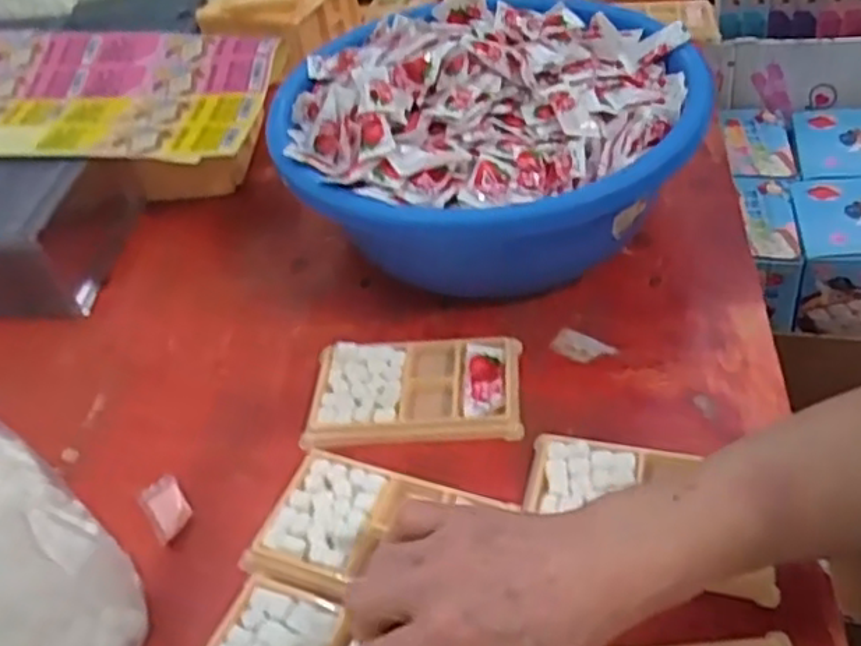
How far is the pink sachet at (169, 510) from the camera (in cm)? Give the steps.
Opposite edges: (152, 483), (180, 533)
Real size ≈ 3.4 cm
Size in pixels = √((180 - 152)² + (533 - 483)²) = 57 px
Focal length ≈ 810 px
Distance from the camera = focal length · real size / size in pixels = 810 · 3.4 / 57 = 48.3 cm
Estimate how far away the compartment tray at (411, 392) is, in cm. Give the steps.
Opposite edges: (312, 397), (519, 388)
Real size ≈ 13.6 cm
Size in pixels = √((519 - 312)² + (397 - 388)²) = 207 px
Distance from the camera = focal length · real size / size in pixels = 810 · 13.6 / 207 = 53.2 cm
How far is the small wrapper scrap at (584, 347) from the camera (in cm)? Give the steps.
Opposite edges: (559, 329), (616, 354)
Real size ≈ 4.3 cm
Size in pixels = √((616 - 559)² + (354 - 329)²) = 62 px
Distance from the camera = focal length · real size / size in pixels = 810 · 4.3 / 62 = 56.2 cm
